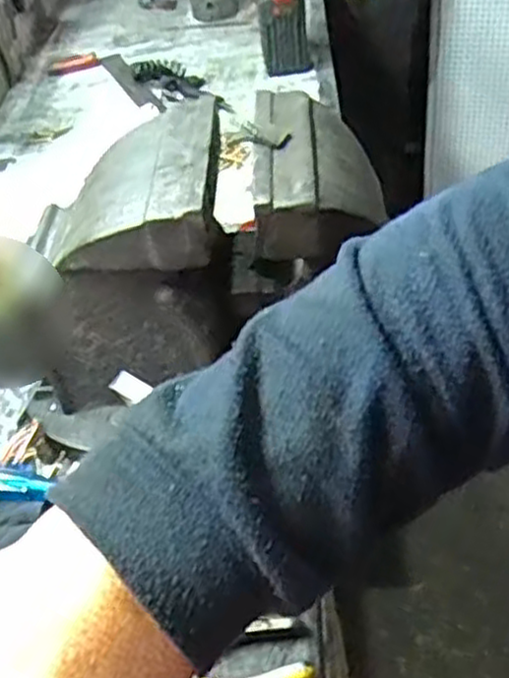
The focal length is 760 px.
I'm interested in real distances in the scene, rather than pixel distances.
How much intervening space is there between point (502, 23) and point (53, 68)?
1.22m

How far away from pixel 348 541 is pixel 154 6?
63.33 inches

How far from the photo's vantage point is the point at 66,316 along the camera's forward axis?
27.26 inches

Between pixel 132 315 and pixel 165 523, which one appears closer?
pixel 165 523

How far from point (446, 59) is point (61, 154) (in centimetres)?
126.9

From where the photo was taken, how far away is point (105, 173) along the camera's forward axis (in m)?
0.69

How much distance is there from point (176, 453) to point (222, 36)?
1.40 metres

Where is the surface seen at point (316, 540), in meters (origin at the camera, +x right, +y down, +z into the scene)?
(0.018, 0.058, 0.212)

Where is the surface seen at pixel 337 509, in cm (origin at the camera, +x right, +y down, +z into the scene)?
(2.4, 4.9, 21.3)

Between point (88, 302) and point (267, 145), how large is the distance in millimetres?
210

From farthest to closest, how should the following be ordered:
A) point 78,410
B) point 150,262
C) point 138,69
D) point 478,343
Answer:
point 138,69
point 78,410
point 150,262
point 478,343

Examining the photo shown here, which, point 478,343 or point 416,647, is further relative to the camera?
point 416,647

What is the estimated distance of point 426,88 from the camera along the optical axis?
2.18 meters

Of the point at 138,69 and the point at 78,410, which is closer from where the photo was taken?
the point at 78,410

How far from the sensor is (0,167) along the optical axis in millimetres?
1190

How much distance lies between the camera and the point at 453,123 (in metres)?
2.22

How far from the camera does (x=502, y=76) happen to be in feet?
6.97

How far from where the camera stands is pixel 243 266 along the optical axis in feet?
2.32

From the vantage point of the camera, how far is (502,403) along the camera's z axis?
22.6cm

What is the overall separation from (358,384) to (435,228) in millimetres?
60

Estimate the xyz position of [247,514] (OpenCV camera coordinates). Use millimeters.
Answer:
(-2, 48, 202)

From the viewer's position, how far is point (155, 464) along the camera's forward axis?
213 millimetres

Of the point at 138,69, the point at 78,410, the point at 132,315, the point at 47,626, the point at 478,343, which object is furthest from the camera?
the point at 138,69
